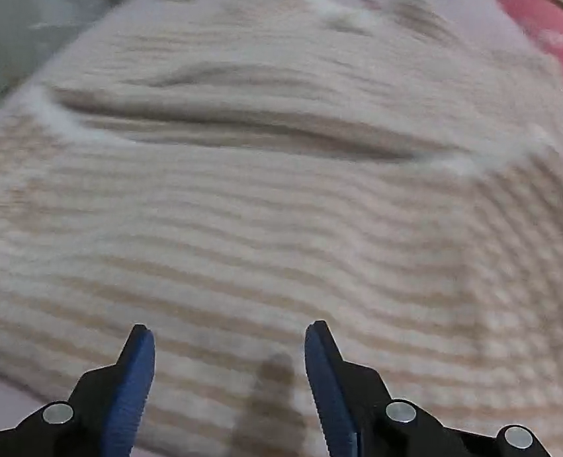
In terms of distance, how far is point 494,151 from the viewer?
233mm

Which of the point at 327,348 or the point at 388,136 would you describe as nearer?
the point at 327,348

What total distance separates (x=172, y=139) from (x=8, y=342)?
18.0cm

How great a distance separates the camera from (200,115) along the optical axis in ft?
0.95

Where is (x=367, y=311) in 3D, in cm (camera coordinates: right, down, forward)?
(4.0, 3.7, 17.9)

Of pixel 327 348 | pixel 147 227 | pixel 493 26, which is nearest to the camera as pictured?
pixel 327 348

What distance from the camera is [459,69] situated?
328 millimetres

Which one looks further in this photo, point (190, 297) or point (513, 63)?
point (513, 63)

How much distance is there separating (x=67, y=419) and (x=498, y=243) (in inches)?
8.59

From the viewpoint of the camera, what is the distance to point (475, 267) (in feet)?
0.66

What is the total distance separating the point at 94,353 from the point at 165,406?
0.04m

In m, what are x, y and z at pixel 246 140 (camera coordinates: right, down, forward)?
(-0.024, -0.061, 0.275)

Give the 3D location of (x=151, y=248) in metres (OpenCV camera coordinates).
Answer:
(-0.064, 0.010, 0.195)

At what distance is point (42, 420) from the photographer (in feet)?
0.21

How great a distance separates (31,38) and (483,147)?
168.6cm

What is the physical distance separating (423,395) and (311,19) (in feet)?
1.43

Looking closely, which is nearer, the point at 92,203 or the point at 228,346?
the point at 228,346

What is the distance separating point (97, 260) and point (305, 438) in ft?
0.44

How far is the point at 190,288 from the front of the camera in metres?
0.18

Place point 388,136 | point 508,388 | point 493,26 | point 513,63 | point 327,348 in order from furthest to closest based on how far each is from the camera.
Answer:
point 493,26 → point 513,63 → point 388,136 → point 508,388 → point 327,348

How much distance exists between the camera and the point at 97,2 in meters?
1.45

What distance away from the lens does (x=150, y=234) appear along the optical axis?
0.20 m

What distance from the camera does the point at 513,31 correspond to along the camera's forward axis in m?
0.46
